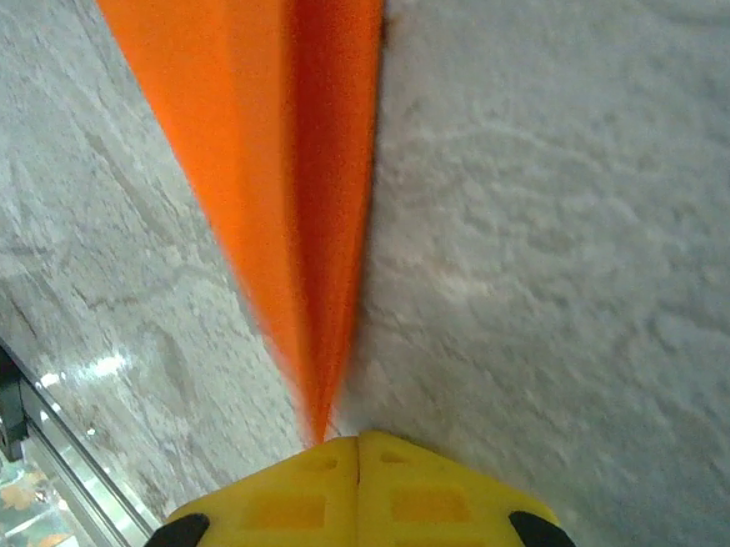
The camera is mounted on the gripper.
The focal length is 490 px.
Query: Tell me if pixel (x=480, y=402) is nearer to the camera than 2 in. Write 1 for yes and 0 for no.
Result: 0
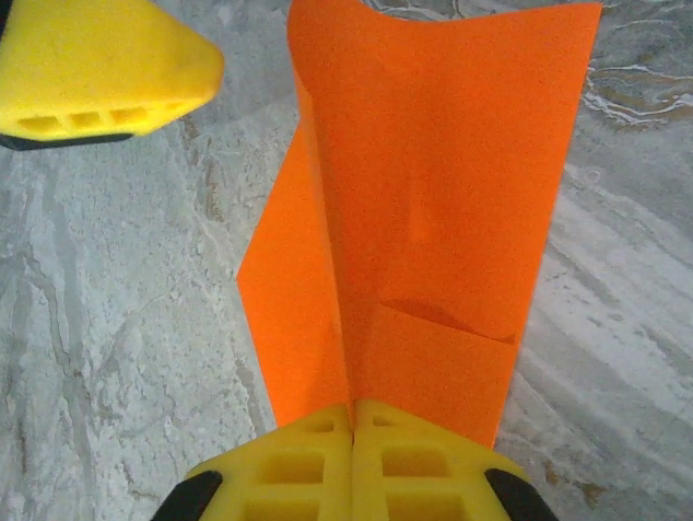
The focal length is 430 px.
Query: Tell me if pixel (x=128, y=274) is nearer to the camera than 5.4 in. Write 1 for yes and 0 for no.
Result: 0
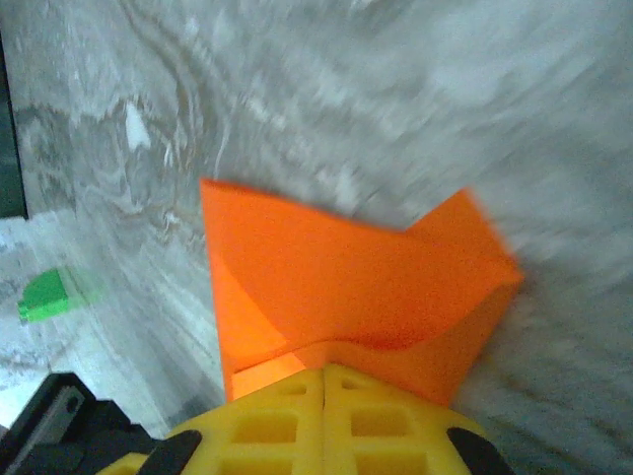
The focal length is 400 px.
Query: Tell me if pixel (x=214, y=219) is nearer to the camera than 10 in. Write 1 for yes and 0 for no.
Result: 1
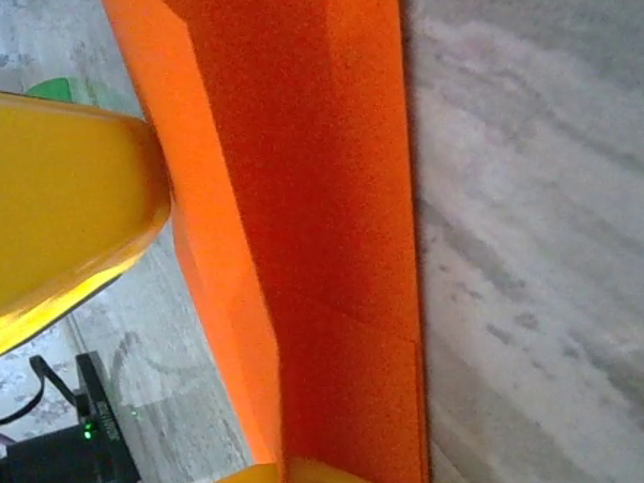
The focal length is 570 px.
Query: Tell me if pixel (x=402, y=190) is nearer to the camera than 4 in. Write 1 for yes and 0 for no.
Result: 1
